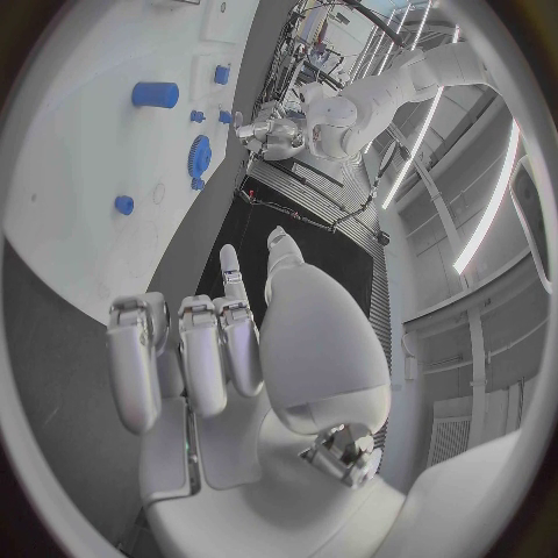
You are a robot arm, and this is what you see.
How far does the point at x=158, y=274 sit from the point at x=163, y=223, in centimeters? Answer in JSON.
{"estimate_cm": 8.2}
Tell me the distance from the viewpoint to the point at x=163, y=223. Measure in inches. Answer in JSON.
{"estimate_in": 8.1}
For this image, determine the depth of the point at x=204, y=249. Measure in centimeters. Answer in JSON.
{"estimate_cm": 51.8}
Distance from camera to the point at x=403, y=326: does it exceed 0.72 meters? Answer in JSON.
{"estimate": true}
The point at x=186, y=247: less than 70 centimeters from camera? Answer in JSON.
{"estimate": true}
